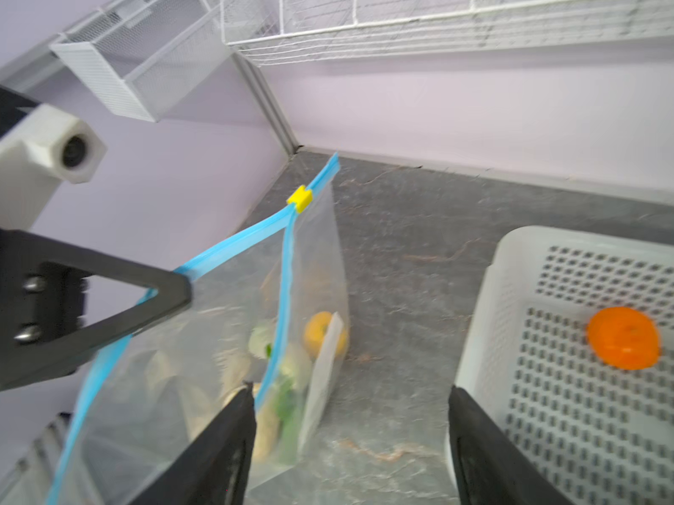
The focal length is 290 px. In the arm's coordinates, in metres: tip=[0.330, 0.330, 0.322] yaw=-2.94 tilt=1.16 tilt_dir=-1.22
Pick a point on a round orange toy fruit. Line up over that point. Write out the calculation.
Round orange toy fruit: pixel (623, 334)
Going straight down, the gripper lands at: (436, 457)
Error right in the picture ~ 0.212 m
Error up in the picture ~ 0.090 m
Picture right, in the arm's axes = (cos(yaw), sin(yaw)) = (cos(-2.94), sin(-2.94)) = (-0.980, -0.200)
Picture up, in the arm's axes = (-sin(yaw), cos(yaw)) = (0.200, -0.980)
Move = error right * picture right + error up * picture up = 0.212 * (-0.980, -0.200) + 0.090 * (0.200, -0.980) = (-0.190, -0.131) m
Target = tip + move = (0.330, 0.330) + (-0.190, -0.131) = (0.140, 0.199) m
Distance to move = sqrt((-0.190)**2 + (-0.131)**2) = 0.231 m
Lined up before moving (within 0.02 m)? 0.231 >= 0.02, so no
